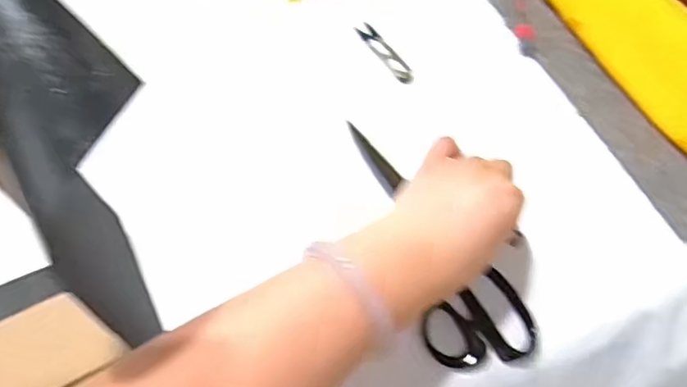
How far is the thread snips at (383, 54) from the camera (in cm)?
59.3
